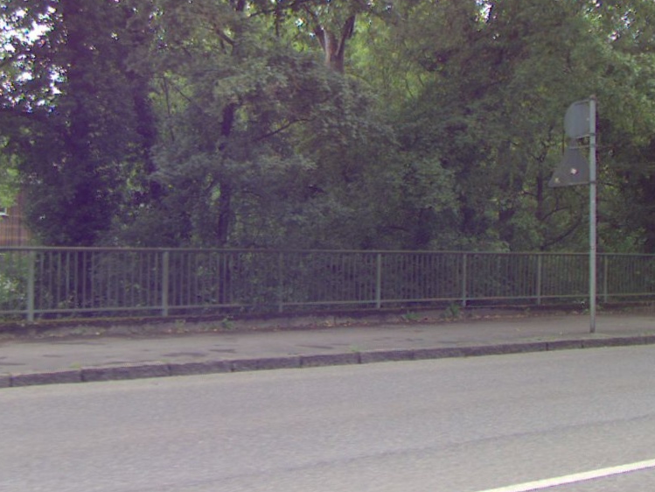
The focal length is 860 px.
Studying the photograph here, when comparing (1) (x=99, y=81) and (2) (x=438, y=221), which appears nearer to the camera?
(1) (x=99, y=81)

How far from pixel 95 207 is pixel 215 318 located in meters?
5.54

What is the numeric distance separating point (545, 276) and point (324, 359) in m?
9.29

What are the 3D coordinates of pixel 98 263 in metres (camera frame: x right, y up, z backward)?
(-4.00, -0.30, -14.66)

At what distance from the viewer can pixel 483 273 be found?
763 inches

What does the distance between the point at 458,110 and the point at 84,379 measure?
35.0 ft

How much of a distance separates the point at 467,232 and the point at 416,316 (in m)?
5.63

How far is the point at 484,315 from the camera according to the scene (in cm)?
1593

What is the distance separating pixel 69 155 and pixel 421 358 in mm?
9001

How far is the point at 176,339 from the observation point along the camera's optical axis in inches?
425

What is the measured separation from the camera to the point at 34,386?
7912 millimetres

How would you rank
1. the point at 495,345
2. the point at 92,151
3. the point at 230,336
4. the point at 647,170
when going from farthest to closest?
1. the point at 647,170
2. the point at 92,151
3. the point at 495,345
4. the point at 230,336

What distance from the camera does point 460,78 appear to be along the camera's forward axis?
1728 centimetres

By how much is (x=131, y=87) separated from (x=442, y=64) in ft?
19.9

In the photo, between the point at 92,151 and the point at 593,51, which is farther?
the point at 92,151

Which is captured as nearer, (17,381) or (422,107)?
(17,381)

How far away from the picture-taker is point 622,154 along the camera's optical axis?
23339 millimetres

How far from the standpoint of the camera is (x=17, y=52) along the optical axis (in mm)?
17754

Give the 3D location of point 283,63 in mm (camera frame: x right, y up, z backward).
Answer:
(-709, 2735, -13547)

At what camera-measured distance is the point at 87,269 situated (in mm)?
14739

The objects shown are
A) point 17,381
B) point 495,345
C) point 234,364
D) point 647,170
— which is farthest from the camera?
point 647,170

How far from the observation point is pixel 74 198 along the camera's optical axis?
17.2 m

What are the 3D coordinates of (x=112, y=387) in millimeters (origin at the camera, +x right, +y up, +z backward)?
(-2077, -1323, -8129)
